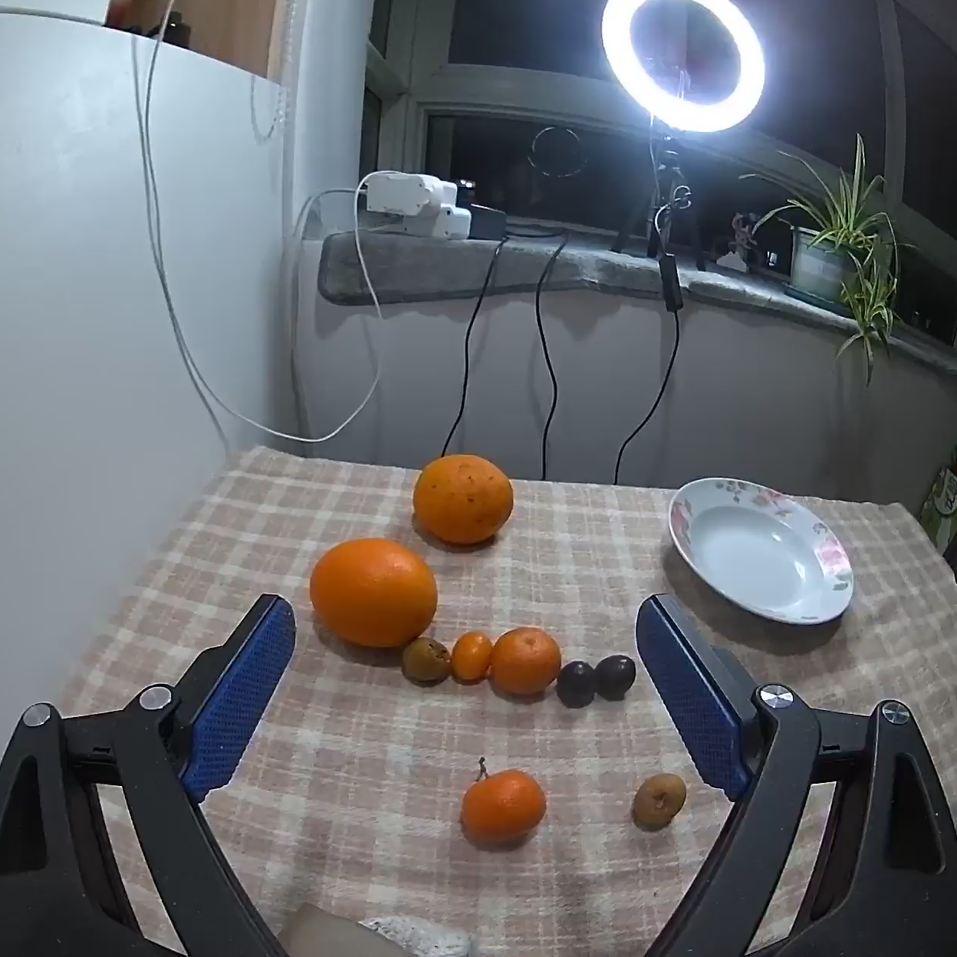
If the left arm grips the brown fruit seen at 659,799 across its width and the right arm grips the large orange seen at 369,588 the same way, which arm's gripper is open narrower, right arm or left arm? -> left arm
Placing ten identical items end to end, which would make the longer row: ten of the large orange seen at 369,588 or the brown fruit seen at 659,799? -> the large orange
When the brown fruit seen at 659,799 and the large orange seen at 369,588 are slid together sideways, which edge of the brown fruit seen at 659,799 makes contact, left or right? -> left
If you cropped inward from the right edge of this photo, which would be cut off first, the large orange seen at 369,588 or the brown fruit seen at 659,799? -> the brown fruit
